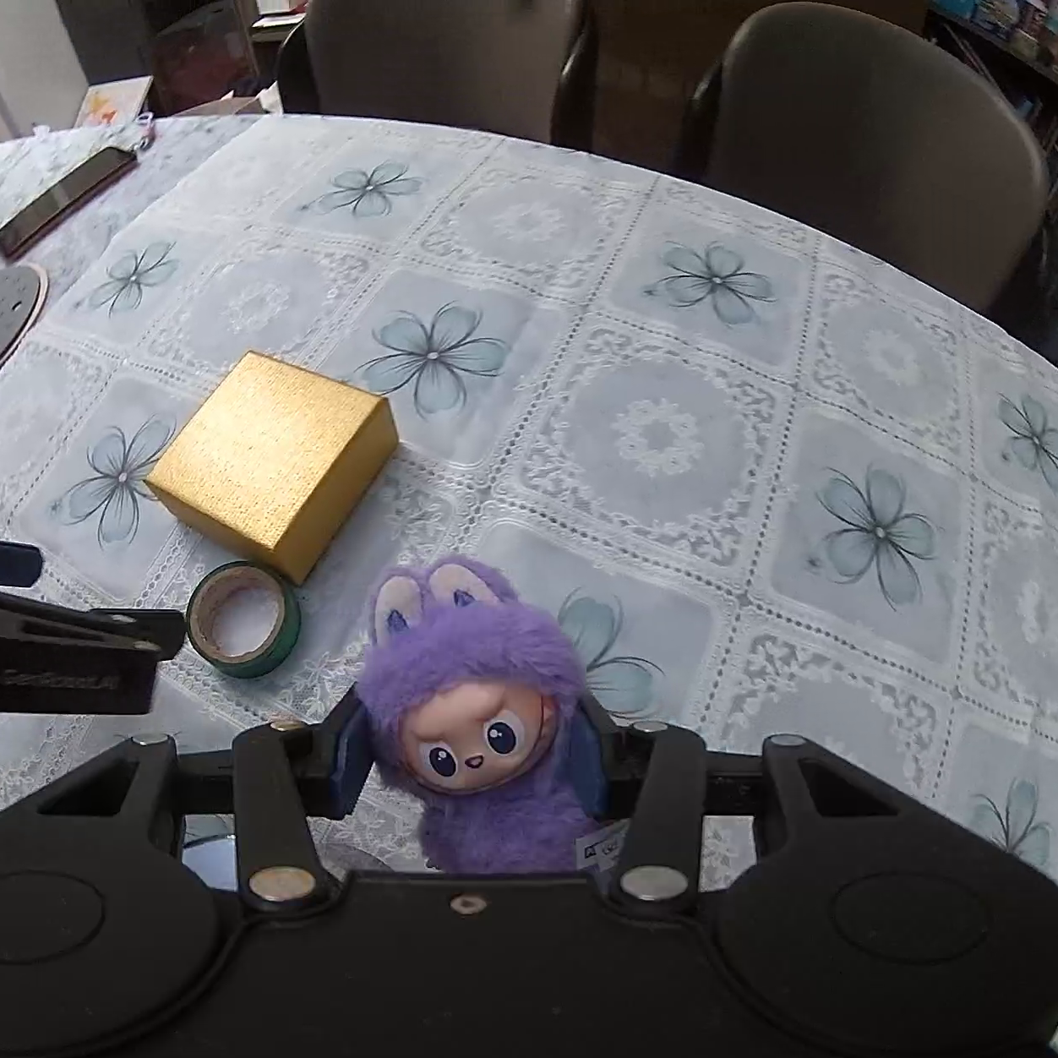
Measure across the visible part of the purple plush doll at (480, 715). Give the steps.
Physical size ≈ 3.9 cm
Endpoints: (372, 722), (574, 709)
Size in the image = √((574 − 372)² + (722 − 709)²) = 202 px
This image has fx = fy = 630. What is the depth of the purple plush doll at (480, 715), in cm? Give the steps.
Distance from the camera = focal length × physical size / size in the image = 630 × 3.9 / 202 = 12.2 cm
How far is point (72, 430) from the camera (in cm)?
32.2
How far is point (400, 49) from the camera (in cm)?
75.7
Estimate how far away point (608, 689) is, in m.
0.247
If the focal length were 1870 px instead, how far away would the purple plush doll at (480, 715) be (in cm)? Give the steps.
Distance from the camera = focal length × physical size / size in the image = 1870 × 3.9 / 202 = 36.1 cm
